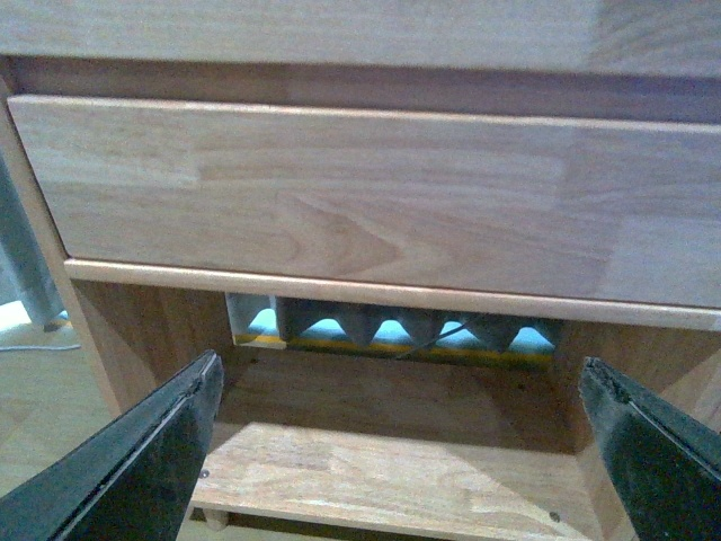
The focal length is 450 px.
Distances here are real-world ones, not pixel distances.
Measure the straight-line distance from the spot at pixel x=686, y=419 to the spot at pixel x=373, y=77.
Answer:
approx. 257 millimetres
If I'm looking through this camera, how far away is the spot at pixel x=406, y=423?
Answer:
approx. 694 millimetres
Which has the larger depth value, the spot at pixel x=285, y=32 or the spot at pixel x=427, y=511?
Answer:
the spot at pixel x=427, y=511
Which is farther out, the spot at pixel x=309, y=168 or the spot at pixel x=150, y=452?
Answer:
the spot at pixel x=309, y=168
